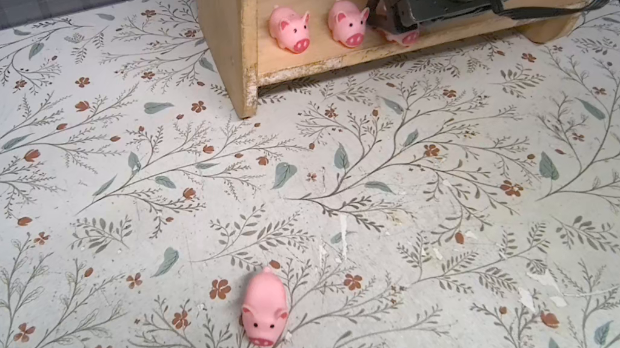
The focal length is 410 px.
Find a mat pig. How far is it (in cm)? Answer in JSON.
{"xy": [265, 306], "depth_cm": 28.5}
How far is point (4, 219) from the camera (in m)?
0.360
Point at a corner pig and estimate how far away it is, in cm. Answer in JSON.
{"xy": [289, 29], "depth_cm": 37.5}
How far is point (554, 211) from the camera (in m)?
0.360
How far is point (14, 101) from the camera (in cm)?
45.2
